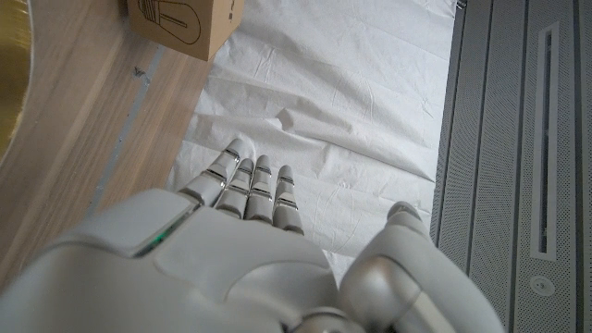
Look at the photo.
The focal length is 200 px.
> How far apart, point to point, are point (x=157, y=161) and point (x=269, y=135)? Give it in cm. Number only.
29.3
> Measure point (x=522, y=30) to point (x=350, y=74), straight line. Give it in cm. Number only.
148.8
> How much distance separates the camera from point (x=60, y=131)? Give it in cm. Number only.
18.7
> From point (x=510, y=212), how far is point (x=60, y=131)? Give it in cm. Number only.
164.3
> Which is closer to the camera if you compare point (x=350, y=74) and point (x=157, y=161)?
point (x=157, y=161)
